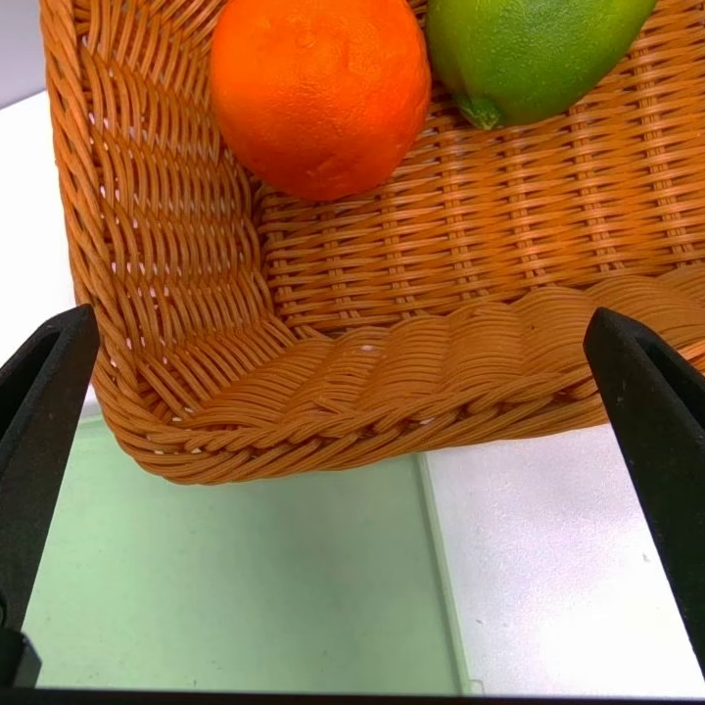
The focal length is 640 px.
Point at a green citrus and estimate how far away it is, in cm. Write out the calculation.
Pixel: (534, 53)
Edges: (432, 64), (617, 64)
Size in pixels = 617 − 432 = 185 px
Real size ≈ 5.4 cm
Depth = focal length × real size ÷ size in pixels = 640 × 5.4 ÷ 185 = 18.7 cm
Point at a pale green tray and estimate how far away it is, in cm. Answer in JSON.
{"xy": [201, 587], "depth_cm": 27.4}
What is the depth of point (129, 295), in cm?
20.5
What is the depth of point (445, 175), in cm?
23.5
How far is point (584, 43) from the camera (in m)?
0.180
